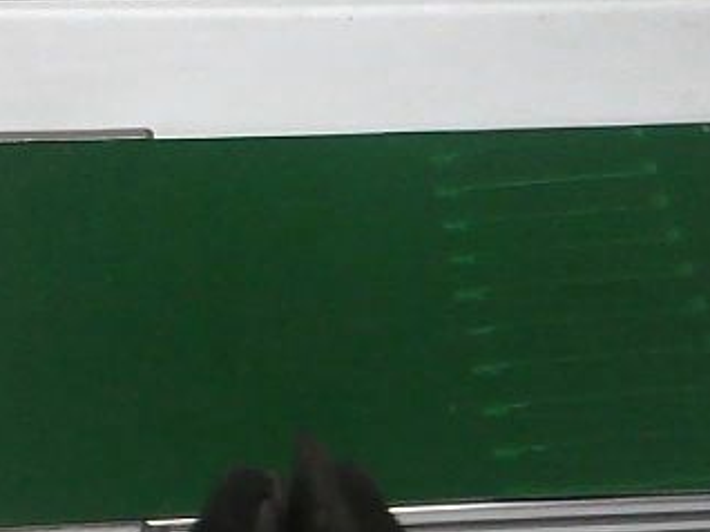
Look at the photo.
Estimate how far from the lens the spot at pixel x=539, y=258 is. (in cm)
37.4 centimeters.
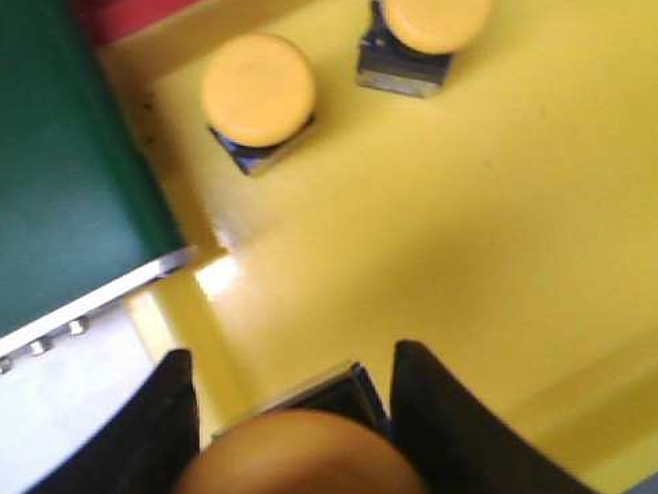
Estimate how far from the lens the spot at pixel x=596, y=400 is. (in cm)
29.4 centimeters.
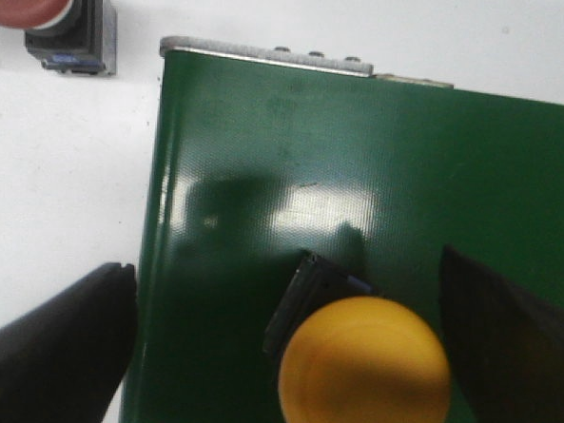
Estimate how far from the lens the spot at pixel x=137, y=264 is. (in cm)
24.1 centimeters.
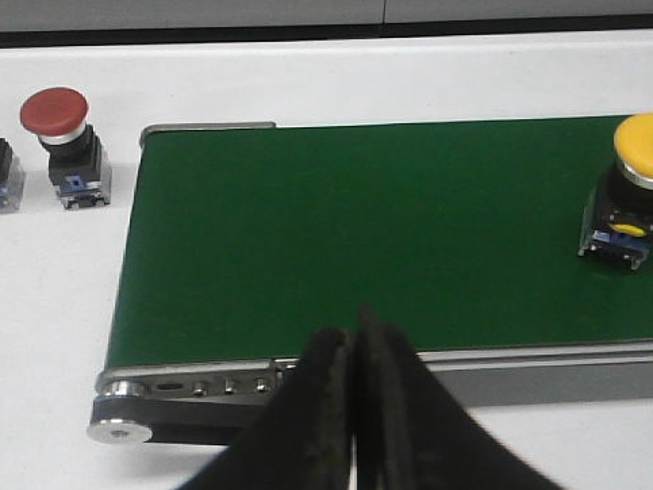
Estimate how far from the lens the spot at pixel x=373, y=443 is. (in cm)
9.6 centimeters.
